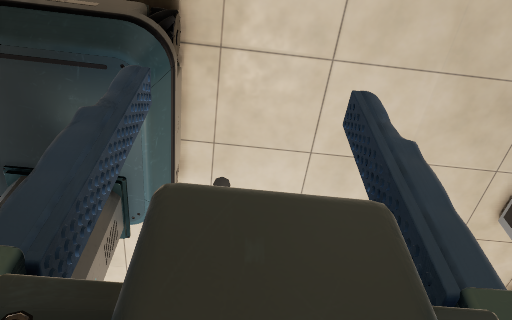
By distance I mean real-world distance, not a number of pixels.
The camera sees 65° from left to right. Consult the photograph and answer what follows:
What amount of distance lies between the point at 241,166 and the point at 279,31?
0.438m

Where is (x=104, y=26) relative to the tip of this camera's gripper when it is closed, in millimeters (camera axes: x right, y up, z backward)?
(-304, 244, -647)

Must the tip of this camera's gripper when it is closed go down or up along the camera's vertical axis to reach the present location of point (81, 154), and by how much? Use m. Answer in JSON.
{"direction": "down", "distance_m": 0.025}

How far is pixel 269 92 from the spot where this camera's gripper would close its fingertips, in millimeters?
973

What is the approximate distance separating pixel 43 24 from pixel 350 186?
3.163ft

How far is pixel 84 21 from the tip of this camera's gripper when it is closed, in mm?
775

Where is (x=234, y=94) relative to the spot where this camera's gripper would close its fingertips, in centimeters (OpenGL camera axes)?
(-5.8, 15.8, -96.2)

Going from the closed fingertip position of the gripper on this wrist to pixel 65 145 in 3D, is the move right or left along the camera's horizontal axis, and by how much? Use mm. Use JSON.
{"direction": "left", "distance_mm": 49}

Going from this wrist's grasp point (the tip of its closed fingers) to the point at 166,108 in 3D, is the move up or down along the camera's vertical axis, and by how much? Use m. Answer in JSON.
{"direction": "up", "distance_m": 0.092}

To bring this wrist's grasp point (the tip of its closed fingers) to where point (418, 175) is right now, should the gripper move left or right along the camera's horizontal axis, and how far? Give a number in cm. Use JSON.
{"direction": "right", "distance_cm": 4.9}

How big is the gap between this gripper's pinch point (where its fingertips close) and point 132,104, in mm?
51

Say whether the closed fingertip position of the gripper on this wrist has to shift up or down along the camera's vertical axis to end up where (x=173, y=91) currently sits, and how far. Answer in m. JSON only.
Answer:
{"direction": "up", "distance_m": 0.132}

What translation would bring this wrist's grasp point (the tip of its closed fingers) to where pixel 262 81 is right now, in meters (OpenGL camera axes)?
(0.020, 0.190, -0.940)

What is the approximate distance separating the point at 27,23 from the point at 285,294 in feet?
3.052

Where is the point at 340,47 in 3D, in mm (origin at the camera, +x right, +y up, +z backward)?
(221, 294, -1052)

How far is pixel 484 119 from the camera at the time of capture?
1.174 m

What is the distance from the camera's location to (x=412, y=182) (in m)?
0.113

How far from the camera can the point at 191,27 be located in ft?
3.356

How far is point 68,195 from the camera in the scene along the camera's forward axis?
9.3cm

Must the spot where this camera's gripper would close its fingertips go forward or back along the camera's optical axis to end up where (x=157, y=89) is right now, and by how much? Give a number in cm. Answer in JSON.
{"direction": "forward", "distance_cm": 70.7}
